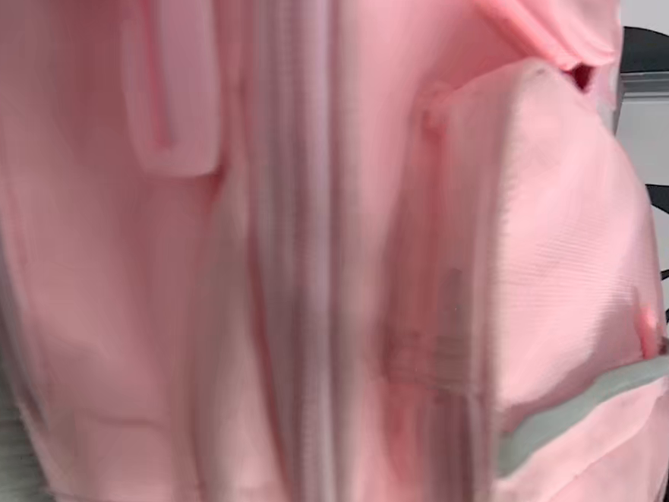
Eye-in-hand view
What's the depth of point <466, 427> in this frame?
10.6 cm
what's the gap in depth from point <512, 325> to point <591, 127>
2.2 cm
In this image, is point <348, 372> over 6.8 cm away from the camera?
yes
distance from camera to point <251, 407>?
10.5 cm
